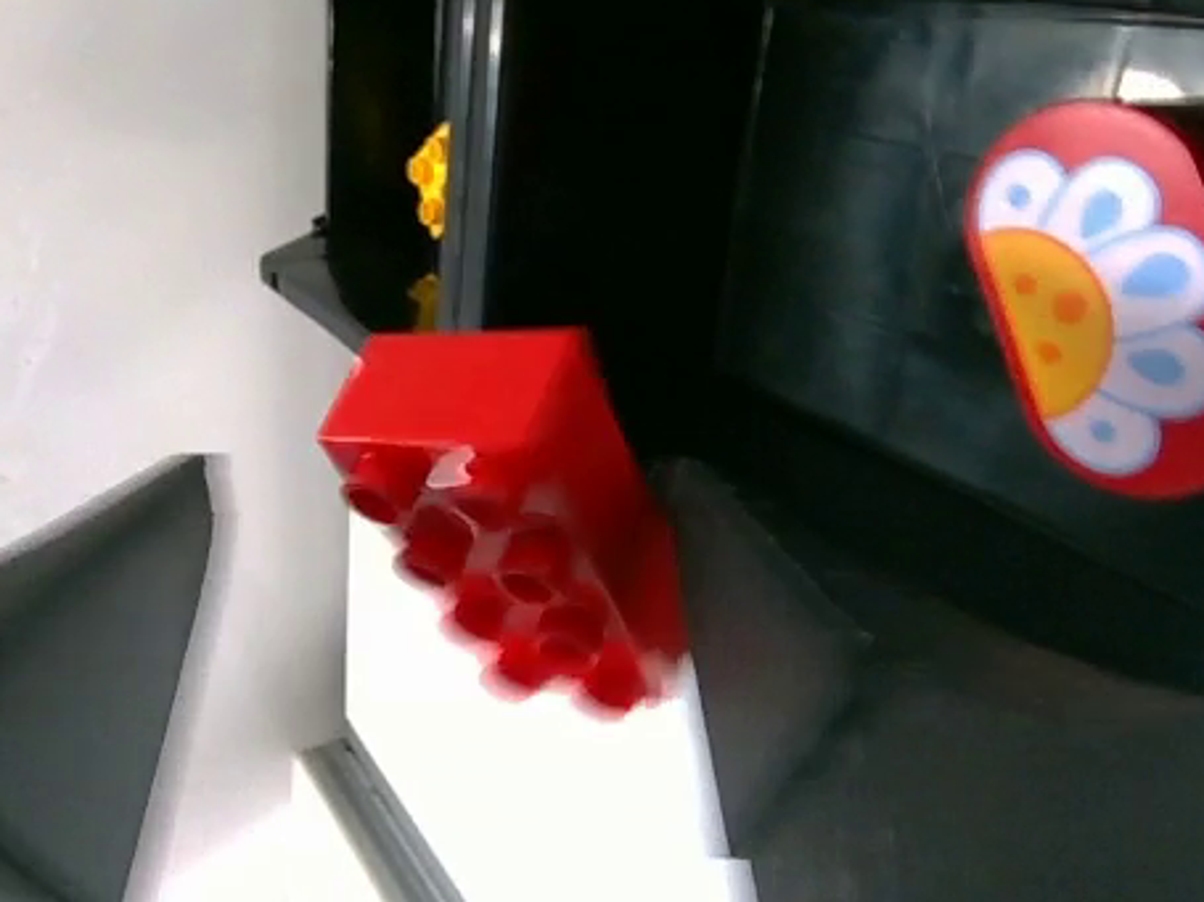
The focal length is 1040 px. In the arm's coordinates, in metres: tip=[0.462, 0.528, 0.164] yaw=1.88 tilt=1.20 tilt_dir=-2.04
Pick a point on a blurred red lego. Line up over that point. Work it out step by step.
Blurred red lego: at (496, 490)
Going straight down, the gripper lands at: (1017, 397)
Offset right in the picture ≈ 0.024 m, ignoring height (the point only appears left of the landing spot because of the viewpoint)
Offset up in the picture ≈ 0.005 m, ignoring height (the point only appears below the landing spot because of the viewpoint)
Picture right, in the arm's axes = (cos(yaw), sin(yaw)) = (cos(1.88), sin(1.88)) = (-0.304, 0.953)
Picture up, in the arm's axes = (-sin(yaw), cos(yaw)) = (-0.953, -0.304)
Move = offset right * picture right + offset up * picture up = 0.024 * (-0.304, 0.953) + 0.005 * (-0.953, -0.304) = (-0.012, 0.021) m
Goal = tip + move = (0.462, 0.528) + (-0.012, 0.021) = (0.450, 0.549) m
Distance to move = sqrt((-0.012)^2 + 0.021^2) = 0.024 m
Lined up already (within 0.02 m)? 0.024 >= 0.02, so no
